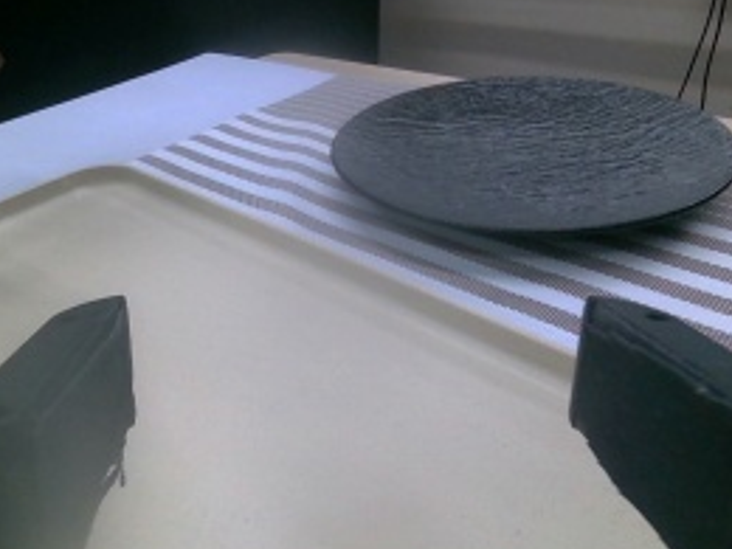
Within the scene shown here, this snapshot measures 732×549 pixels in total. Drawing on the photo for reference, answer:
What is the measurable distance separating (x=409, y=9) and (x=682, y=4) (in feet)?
2.014

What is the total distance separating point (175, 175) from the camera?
39.1cm

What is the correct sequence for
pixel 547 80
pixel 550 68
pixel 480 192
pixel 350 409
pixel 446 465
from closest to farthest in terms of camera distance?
pixel 446 465, pixel 350 409, pixel 480 192, pixel 547 80, pixel 550 68

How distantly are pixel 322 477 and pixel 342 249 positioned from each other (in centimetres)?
13.8

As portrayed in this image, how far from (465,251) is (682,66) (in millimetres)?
1280

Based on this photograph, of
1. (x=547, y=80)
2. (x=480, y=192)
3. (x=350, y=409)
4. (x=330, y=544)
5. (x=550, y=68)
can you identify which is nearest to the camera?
(x=330, y=544)

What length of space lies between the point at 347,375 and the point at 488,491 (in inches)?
2.57

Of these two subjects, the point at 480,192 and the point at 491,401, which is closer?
the point at 491,401

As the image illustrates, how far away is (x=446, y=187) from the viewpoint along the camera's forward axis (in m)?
0.334

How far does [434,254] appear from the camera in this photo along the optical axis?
0.968ft

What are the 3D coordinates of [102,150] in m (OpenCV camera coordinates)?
(-0.197, -0.093, 0.441)

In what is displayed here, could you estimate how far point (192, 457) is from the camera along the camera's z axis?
19.4 cm

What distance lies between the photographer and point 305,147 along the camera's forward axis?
0.416 meters

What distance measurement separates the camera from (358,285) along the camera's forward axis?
267mm

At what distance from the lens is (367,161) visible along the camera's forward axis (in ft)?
1.149

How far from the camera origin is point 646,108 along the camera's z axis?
15.10 inches

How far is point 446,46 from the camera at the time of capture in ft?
5.234

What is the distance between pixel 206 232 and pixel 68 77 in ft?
2.128

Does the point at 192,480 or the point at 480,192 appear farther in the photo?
the point at 480,192

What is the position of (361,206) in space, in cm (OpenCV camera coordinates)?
(-0.3, -3.7, 33.9)

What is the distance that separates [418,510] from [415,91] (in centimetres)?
31.3

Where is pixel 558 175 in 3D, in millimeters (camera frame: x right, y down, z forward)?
(101, -52, 341)

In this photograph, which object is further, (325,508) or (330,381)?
(330,381)
